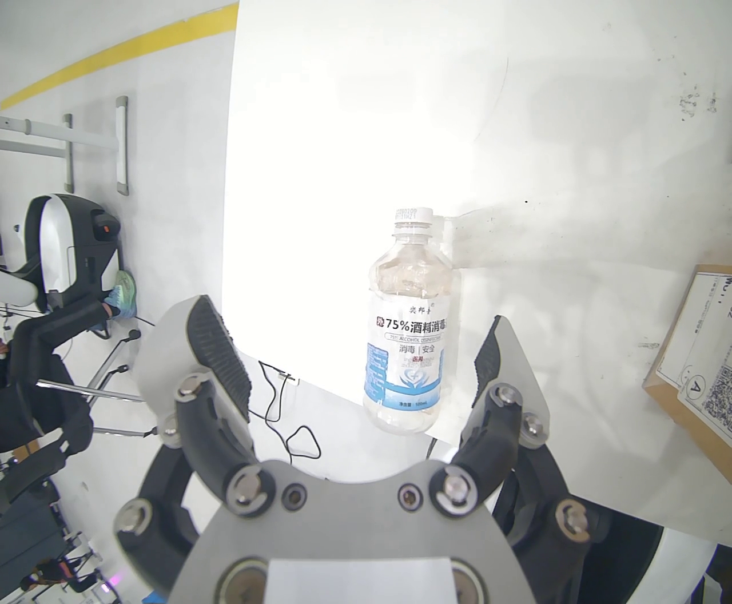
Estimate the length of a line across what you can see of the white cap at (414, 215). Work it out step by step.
True size ≈ 2.6 cm
Edges: (396, 214), (432, 216)
Size in the image = √((432 − 396)² + (216 − 214)²) = 36 px
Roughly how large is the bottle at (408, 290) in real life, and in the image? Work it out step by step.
True size ≈ 17.4 cm
Edges: (402, 434), (413, 208)
Size in the image = √((413 − 402)² + (434 − 208)²) = 226 px
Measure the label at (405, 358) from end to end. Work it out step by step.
True size ≈ 8.9 cm
Edges: (403, 410), (409, 297)
Size in the image = √((409 − 403)² + (410 − 297)²) = 113 px
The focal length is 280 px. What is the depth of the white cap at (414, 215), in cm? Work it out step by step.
Depth = focal length × true size / size in the image = 280 × 2.6 / 36 = 20.2 cm
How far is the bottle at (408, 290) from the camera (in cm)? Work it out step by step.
Depth = focal length × true size / size in the image = 280 × 17.4 / 226 = 21.6 cm
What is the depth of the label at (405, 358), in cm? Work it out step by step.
Depth = focal length × true size / size in the image = 280 × 8.9 / 113 = 22.1 cm
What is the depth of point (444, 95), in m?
0.213
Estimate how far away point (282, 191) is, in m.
0.293
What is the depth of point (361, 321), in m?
0.285
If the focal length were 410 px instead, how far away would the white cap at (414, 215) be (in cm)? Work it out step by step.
Depth = focal length × true size / size in the image = 410 × 2.6 / 36 = 29.6 cm
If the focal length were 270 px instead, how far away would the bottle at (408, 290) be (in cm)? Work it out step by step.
Depth = focal length × true size / size in the image = 270 × 17.4 / 226 = 20.8 cm
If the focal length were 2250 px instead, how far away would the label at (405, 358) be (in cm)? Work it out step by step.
Depth = focal length × true size / size in the image = 2250 × 8.9 / 113 = 177.2 cm
